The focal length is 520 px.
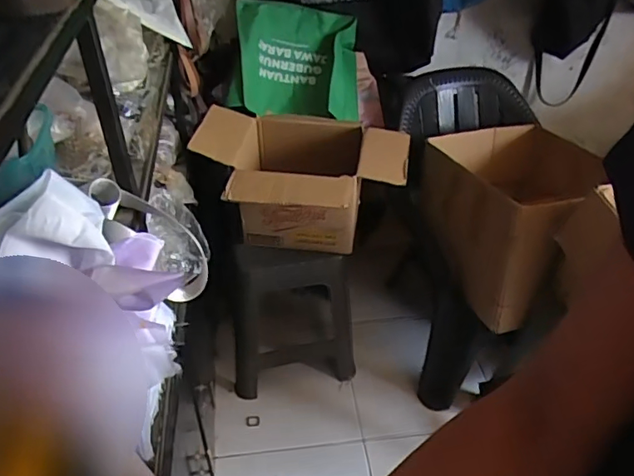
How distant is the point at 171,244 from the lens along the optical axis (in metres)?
0.869

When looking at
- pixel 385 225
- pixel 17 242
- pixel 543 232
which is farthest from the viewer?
pixel 385 225

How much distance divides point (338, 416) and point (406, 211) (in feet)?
2.400

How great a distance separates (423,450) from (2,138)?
1.628 ft

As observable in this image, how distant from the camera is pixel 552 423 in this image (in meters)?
0.307

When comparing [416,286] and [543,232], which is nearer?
[543,232]

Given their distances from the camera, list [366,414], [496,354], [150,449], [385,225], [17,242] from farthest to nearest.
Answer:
[385,225]
[366,414]
[496,354]
[150,449]
[17,242]

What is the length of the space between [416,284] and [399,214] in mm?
249

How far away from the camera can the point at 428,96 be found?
5.123 feet

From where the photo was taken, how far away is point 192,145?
1.128m

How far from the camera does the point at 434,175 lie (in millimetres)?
1309

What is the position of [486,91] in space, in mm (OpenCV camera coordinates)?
(505, -436, 1566)

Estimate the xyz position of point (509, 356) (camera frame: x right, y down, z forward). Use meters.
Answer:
(0.475, 0.293, 1.295)

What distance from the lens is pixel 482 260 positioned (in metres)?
1.304

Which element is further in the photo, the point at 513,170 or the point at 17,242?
the point at 513,170

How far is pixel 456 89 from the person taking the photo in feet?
5.089

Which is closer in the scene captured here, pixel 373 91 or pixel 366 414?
pixel 366 414

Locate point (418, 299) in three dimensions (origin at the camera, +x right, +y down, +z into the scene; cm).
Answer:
(33.4, 20.2, 173.6)

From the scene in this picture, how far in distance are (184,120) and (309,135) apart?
0.302m

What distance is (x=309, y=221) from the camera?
1.205m

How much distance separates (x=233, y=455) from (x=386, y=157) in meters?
0.839

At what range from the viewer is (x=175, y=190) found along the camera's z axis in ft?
3.451

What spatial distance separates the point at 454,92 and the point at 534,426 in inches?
54.48
